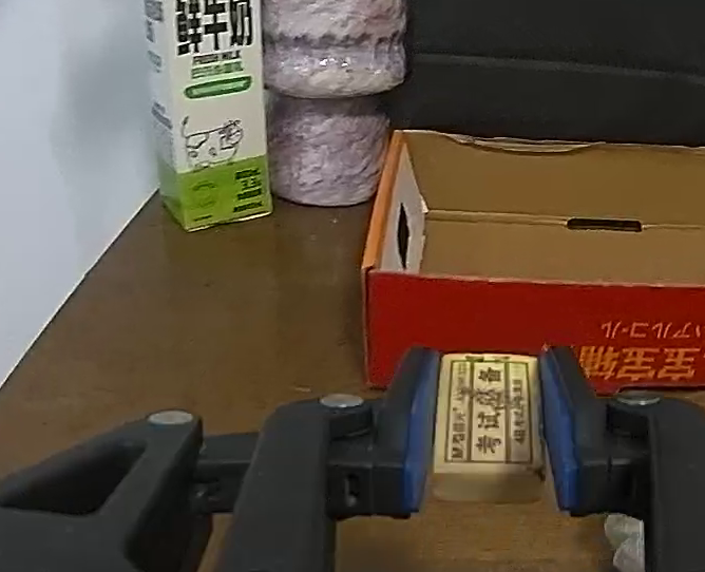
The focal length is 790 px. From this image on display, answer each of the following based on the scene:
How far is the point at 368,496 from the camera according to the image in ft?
0.33

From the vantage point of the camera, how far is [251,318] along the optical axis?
483mm

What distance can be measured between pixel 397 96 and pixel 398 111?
0.01m

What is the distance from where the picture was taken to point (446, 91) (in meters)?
0.57

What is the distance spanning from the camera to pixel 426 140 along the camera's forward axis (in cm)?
57.5

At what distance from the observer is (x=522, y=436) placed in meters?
0.12

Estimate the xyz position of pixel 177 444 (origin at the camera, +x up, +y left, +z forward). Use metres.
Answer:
(-0.020, 0.022, 0.095)

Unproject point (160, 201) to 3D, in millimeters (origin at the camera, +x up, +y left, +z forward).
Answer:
(66, 160, 638)

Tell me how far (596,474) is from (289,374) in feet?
1.12

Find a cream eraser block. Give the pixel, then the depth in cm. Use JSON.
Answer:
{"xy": [489, 426], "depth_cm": 12.5}

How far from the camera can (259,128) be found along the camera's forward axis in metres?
0.58

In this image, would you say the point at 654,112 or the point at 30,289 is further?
the point at 30,289

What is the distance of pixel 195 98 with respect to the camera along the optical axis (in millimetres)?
544

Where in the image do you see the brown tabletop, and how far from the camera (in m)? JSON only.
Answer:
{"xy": [243, 303], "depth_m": 0.500}

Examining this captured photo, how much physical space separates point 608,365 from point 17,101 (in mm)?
638

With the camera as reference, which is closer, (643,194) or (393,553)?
(393,553)

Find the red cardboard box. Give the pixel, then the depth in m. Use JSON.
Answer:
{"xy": [654, 324], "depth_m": 0.374}

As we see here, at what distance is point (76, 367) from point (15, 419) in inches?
2.13

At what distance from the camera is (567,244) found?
1.857ft

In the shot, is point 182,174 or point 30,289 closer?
point 182,174
